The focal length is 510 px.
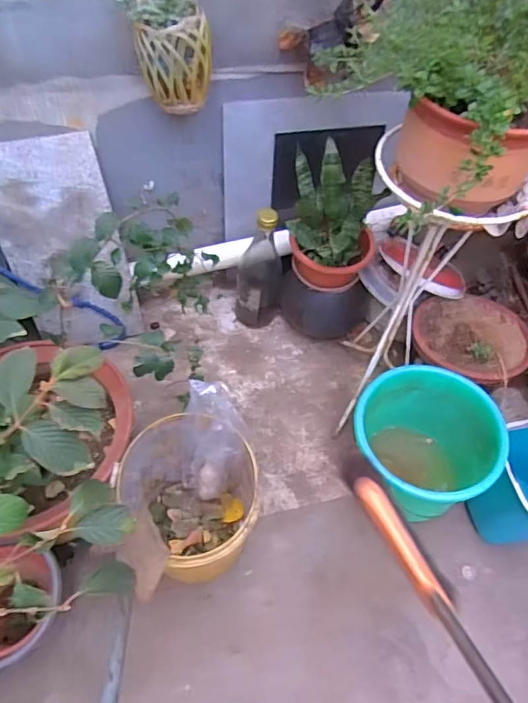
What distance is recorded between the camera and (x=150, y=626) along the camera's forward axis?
3.620 ft

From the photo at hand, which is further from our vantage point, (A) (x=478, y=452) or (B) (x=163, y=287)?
(B) (x=163, y=287)

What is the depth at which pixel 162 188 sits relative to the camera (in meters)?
1.380

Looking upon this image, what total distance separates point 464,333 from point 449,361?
97 mm

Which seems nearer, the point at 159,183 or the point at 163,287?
the point at 159,183

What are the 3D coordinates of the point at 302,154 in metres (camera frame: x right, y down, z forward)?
(0.094, -0.481, 1.255)

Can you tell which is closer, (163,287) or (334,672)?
(334,672)

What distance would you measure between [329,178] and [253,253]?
300 millimetres

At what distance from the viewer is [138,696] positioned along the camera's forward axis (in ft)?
3.393

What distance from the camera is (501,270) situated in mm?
1520

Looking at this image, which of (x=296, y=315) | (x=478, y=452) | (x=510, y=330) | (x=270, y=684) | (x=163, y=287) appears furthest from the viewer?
(x=163, y=287)

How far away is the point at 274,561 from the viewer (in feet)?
4.019

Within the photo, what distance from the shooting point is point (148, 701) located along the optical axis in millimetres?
1038

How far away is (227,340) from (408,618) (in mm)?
875

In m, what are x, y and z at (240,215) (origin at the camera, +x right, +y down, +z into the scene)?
(-0.069, -0.401, 1.514)

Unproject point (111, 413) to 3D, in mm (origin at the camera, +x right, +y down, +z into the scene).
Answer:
(-347, 142, 1174)

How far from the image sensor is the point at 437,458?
1334 mm

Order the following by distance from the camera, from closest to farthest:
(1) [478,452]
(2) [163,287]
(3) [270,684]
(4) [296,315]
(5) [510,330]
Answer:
(3) [270,684] < (1) [478,452] < (5) [510,330] < (4) [296,315] < (2) [163,287]

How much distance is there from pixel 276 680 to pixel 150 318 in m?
1.020

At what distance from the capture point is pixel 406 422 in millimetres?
1349

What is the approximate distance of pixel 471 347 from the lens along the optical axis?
1292mm

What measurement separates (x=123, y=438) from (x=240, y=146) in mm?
799

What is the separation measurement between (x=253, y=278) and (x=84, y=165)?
1.740ft
